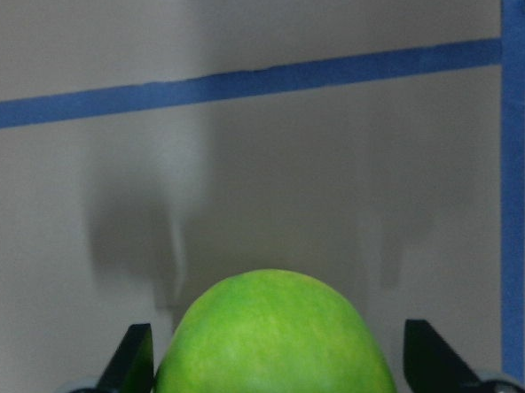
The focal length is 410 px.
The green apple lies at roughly 0.13 metres from the camera.
